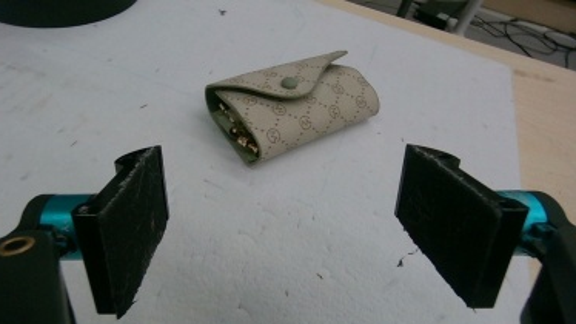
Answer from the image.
The pouch @ <293, 102> is roughly 2.2 inches across.
